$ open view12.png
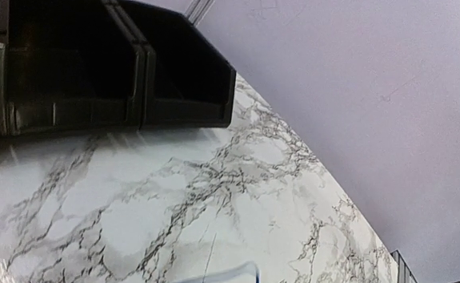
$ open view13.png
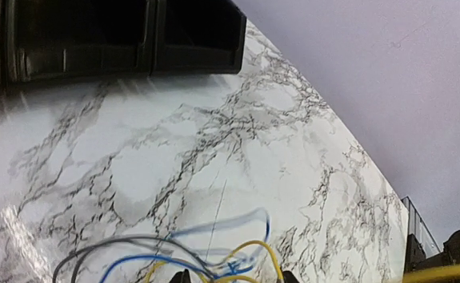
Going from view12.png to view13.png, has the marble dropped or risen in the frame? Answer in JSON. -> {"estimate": "risen"}
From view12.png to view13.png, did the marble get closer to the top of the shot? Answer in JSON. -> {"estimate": "yes"}
